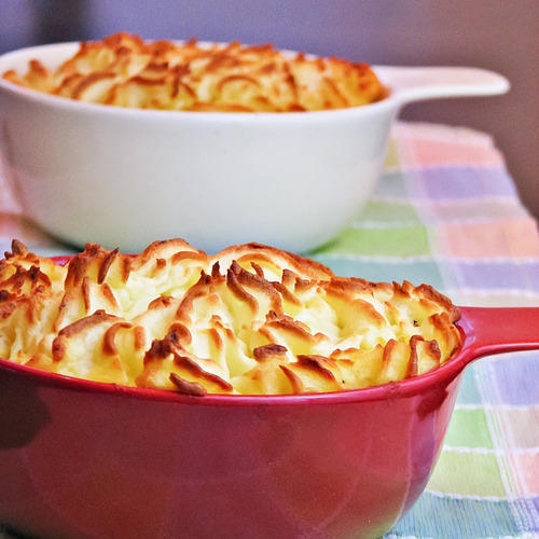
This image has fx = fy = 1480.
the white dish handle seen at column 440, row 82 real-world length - 2 inches.
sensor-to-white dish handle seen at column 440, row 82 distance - 22 inches.
